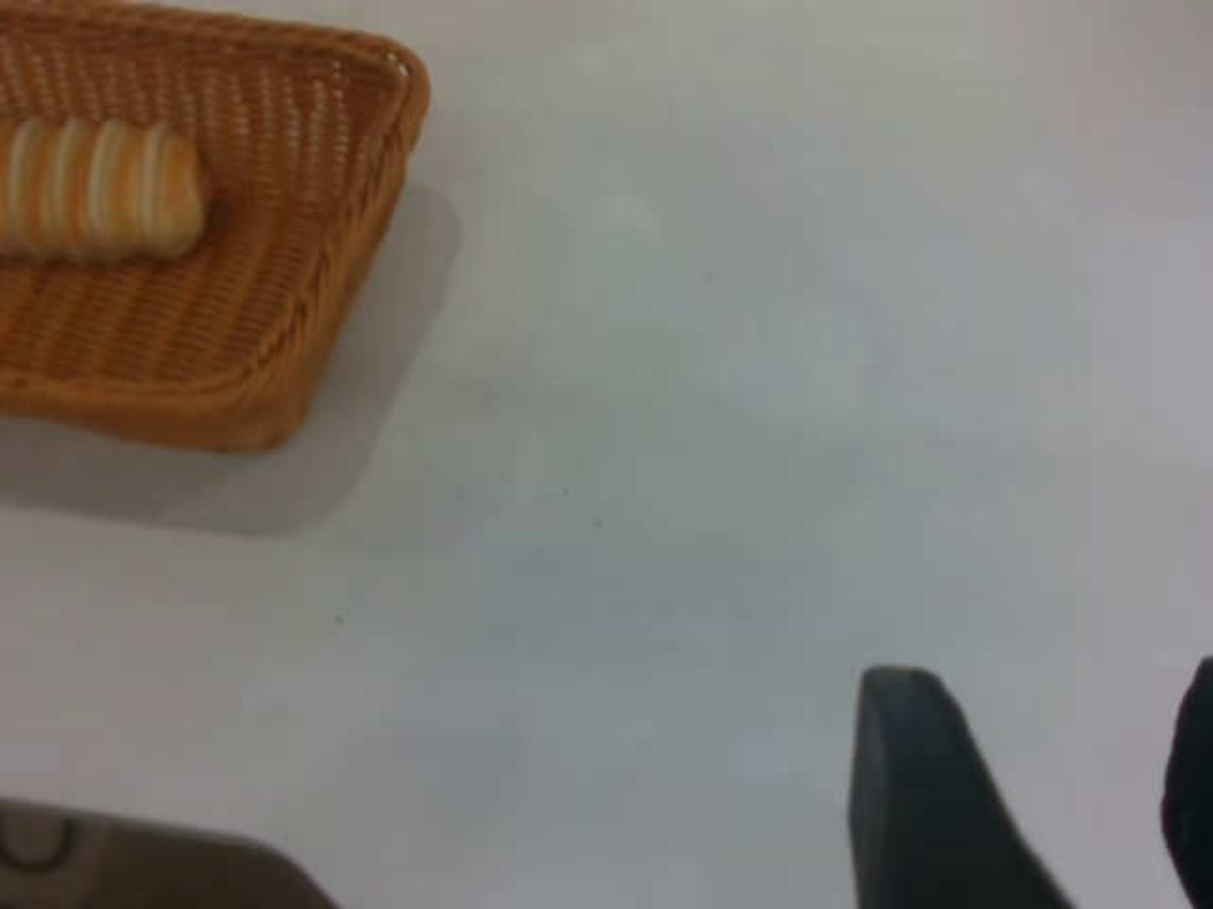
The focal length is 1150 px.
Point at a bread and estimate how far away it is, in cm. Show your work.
Pixel: (110, 190)
Edge pixels: (106, 122), (106, 258)
Apparent size = 258 - 122 = 136 px
Real size ≈ 5.8 cm
Depth = focal length * real size / apparent size = 1150 * 5.8 / 136 = 49.0 cm
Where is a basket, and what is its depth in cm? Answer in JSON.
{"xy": [196, 351], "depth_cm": 49.5}
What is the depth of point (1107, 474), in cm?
48.2
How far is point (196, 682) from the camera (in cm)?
43.7
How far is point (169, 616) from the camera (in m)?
0.45
